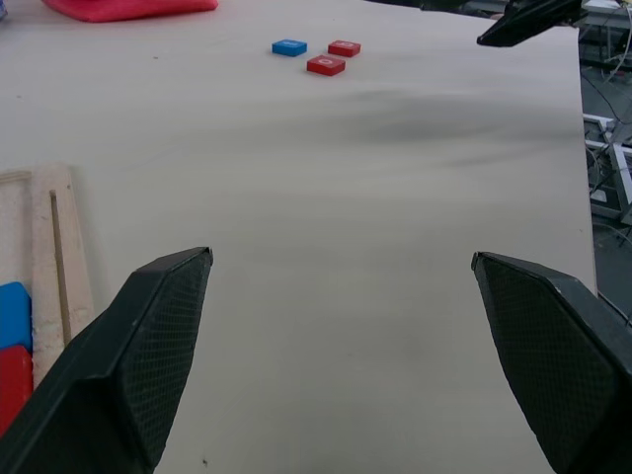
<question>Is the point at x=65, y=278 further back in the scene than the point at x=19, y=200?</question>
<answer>No</answer>
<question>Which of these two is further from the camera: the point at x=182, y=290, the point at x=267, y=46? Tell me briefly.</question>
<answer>Probably the point at x=267, y=46.</answer>
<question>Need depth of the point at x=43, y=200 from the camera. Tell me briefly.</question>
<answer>Roughly 7.4 in.</answer>
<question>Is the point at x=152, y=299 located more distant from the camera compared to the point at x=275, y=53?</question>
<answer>No</answer>
